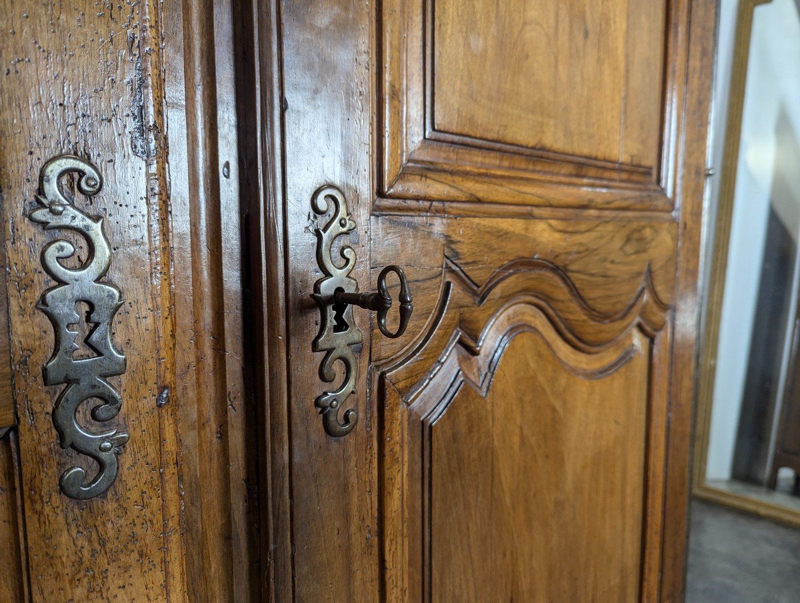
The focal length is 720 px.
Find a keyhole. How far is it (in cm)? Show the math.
Pixel: (83, 332)
Endpoints: (83, 301), (83, 358)
Size in the image = 358 - 301 = 57 px
True size ≈ 3.5 cm
Distance from the camera = focal length * true size / size in the image = 720 * 3.5 / 57 = 44.2 cm
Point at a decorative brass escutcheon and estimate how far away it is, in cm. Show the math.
Pixel: (343, 305)
Endpoints: (335, 187), (345, 435)
Size in the image = sqrt((345 - 335)^2 + (435 - 187)^2) = 248 px
True size ≈ 18.5 cm
Distance from the camera = focal length * true size / size in the image = 720 * 18.5 / 248 = 53.7 cm
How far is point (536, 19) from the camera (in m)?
0.675
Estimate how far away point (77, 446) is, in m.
0.442
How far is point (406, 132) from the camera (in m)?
0.583
